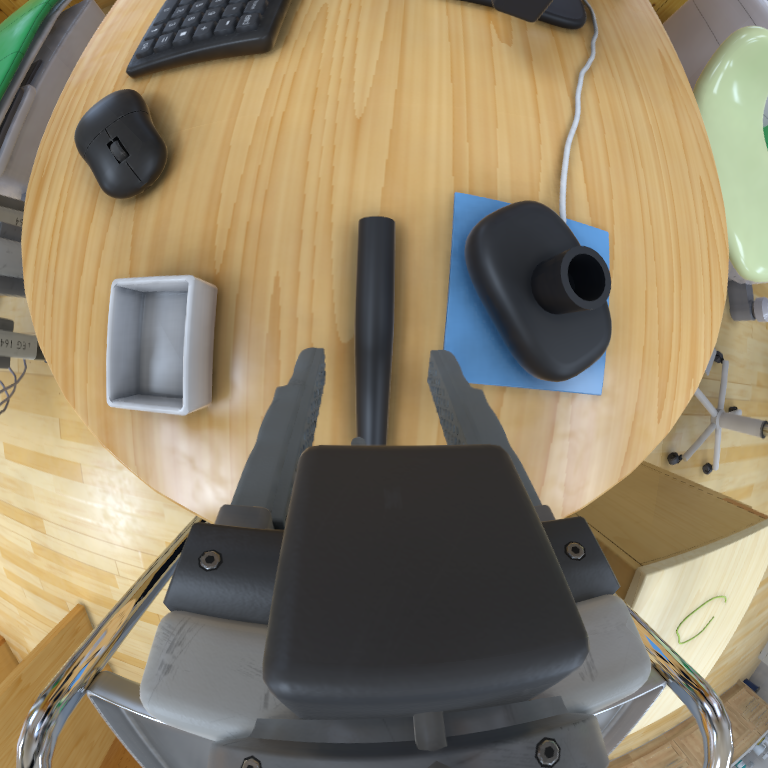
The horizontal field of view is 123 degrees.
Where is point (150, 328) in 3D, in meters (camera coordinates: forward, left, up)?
(0.193, 0.149, 0.036)

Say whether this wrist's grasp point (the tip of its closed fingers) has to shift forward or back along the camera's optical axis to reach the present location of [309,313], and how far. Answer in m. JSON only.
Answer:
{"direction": "forward", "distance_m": 0.035}

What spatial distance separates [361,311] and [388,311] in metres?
0.01

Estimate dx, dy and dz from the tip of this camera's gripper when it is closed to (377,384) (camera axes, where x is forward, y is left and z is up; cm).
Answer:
(2.3, 0.0, -0.9)

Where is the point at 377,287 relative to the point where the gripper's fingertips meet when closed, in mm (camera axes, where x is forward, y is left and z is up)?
(15, 0, 42)

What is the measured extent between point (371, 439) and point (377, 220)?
120mm

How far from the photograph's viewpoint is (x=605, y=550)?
360mm

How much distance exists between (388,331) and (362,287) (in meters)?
0.03

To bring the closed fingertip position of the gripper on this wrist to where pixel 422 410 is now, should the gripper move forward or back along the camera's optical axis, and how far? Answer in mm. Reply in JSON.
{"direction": "forward", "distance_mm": 45}

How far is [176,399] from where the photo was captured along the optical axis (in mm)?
193

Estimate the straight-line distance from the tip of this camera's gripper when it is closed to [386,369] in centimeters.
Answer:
2.5

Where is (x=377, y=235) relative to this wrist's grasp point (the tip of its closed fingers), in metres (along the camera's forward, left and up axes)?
(0.011, 0.000, 0.070)

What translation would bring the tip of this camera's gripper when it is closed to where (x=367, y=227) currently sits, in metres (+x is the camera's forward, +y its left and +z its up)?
(0.012, 0.006, 0.075)

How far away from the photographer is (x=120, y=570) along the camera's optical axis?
3.139 ft

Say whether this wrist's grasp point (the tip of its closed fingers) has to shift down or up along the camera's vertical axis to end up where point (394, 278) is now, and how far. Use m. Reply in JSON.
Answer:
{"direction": "up", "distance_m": 0.049}

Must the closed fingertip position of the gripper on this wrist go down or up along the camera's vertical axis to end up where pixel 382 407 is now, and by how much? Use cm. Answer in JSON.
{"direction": "down", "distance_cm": 2.2}

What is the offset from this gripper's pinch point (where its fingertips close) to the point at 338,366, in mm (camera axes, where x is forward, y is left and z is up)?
(40, 23, 1)

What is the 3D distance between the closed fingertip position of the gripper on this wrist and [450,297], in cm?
7.1

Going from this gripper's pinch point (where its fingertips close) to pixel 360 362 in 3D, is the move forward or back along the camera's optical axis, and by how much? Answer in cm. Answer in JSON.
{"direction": "forward", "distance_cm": 2.3}

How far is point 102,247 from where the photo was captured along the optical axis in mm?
188
